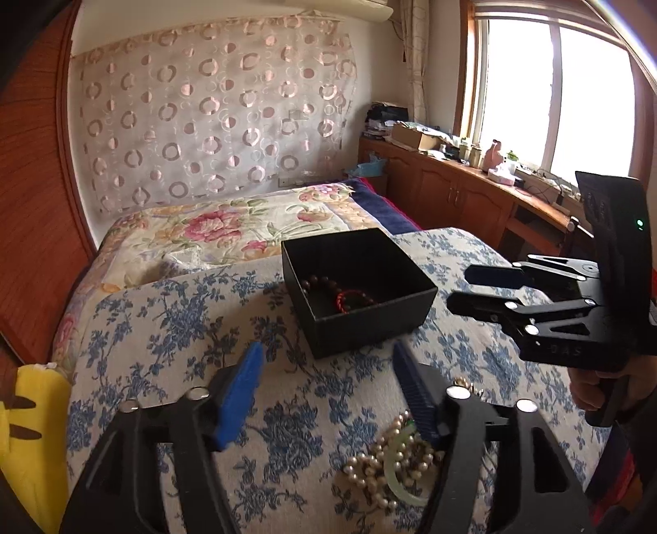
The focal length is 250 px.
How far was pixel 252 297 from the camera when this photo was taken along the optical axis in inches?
11.46

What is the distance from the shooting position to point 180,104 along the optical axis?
4.164 ft

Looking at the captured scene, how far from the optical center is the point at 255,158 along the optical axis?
1810 millimetres

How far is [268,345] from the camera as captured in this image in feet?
0.789

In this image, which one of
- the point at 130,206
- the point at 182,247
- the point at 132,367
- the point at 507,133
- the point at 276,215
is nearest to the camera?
the point at 132,367

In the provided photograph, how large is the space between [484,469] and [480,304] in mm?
149

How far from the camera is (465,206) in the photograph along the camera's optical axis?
51.27 inches

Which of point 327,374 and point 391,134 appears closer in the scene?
point 327,374

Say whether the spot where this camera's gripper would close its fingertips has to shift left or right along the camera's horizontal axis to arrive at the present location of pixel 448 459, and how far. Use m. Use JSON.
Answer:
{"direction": "right", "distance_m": 0.029}

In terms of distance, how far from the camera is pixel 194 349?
0.226 meters

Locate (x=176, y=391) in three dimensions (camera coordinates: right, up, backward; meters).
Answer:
(-0.141, -0.104, -0.187)

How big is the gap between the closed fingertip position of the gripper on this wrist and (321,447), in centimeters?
10.1

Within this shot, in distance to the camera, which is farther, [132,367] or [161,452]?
[132,367]

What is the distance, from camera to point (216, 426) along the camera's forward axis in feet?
0.202

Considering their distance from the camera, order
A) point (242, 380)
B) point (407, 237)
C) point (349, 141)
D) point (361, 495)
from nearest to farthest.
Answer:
point (242, 380) → point (361, 495) → point (407, 237) → point (349, 141)

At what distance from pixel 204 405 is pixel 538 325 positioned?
0.528 feet

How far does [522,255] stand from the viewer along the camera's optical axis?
133.4 centimetres

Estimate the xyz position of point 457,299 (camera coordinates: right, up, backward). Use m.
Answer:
(0.088, -0.014, -0.156)

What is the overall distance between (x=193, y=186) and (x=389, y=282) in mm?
1959

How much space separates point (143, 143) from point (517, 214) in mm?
2481

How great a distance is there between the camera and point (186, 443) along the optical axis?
48mm

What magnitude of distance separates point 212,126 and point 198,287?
71.19 inches

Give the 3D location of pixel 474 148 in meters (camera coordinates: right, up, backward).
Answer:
(1.008, 0.903, -1.361)

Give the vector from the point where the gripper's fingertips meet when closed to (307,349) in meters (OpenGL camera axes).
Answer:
(-0.020, -0.033, -0.110)

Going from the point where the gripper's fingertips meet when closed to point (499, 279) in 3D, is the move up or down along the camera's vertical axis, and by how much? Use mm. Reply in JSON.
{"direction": "up", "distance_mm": 35}

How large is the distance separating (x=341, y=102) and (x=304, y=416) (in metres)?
2.244

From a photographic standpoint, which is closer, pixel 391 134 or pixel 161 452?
pixel 161 452
